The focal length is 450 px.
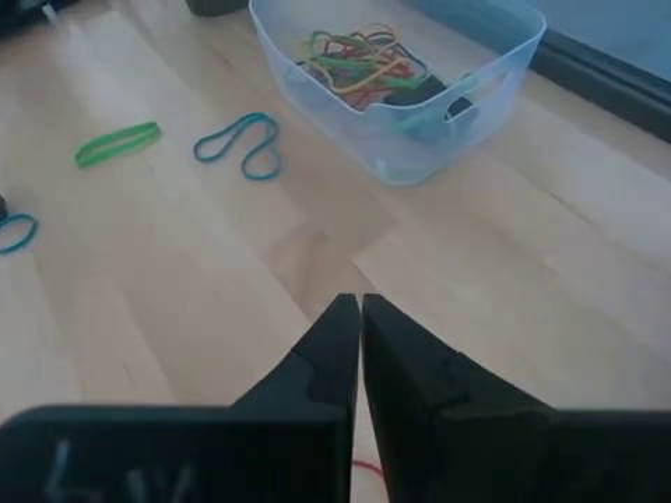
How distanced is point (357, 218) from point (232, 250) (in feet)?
0.305

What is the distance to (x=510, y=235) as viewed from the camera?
0.312 meters

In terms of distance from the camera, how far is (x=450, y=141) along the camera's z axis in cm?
33.7

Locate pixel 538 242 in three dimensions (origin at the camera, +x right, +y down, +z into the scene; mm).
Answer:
(134, -6, 308)

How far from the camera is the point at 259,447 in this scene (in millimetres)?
34

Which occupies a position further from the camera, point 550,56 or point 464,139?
point 550,56

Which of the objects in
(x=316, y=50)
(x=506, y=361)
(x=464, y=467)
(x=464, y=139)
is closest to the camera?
(x=464, y=467)

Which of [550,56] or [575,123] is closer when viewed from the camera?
[575,123]

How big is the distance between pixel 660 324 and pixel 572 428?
0.943 ft

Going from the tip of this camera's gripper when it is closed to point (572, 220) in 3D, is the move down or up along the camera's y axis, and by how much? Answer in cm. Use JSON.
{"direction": "up", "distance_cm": 3.9}

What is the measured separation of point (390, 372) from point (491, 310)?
218 mm

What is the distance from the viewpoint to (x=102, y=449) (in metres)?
0.033

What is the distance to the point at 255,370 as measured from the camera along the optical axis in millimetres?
272

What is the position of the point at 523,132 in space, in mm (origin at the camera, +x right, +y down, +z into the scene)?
(148, -95, 366)

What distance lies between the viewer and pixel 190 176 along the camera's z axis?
370mm

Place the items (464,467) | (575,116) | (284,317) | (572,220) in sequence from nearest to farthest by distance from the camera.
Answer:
(464,467)
(284,317)
(572,220)
(575,116)

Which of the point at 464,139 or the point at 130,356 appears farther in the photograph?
the point at 464,139

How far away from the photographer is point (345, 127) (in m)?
0.343

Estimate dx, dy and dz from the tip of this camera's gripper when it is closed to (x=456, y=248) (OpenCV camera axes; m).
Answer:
(0.077, -0.020, 0.200)

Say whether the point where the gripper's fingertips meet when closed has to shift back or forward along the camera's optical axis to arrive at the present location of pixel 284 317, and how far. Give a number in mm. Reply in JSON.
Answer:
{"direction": "forward", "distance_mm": 181}

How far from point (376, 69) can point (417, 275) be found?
0.227m

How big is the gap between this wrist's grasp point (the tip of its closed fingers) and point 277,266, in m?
0.208

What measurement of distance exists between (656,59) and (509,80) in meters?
0.171

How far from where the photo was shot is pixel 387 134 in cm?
31.3

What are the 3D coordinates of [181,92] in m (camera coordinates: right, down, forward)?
(-0.153, -0.157, 0.438)

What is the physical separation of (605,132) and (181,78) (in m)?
0.387

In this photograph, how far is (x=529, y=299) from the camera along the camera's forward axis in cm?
28.5
